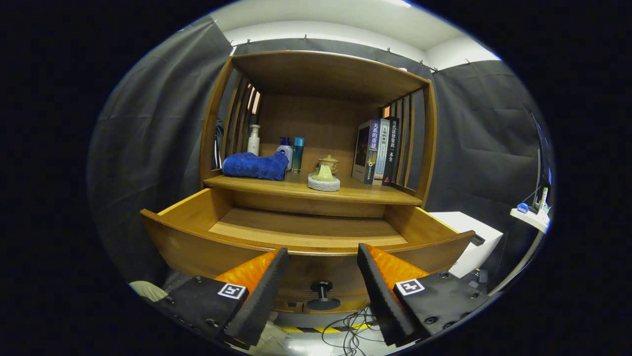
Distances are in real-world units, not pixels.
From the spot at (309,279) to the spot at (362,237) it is 25.2 cm.
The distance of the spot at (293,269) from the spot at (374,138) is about 46.6 cm.
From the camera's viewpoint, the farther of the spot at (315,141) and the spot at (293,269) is the spot at (315,141).
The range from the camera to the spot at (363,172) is 50.9 cm.
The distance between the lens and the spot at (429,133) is 31.4 cm.
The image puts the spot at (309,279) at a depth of 14.0 cm.
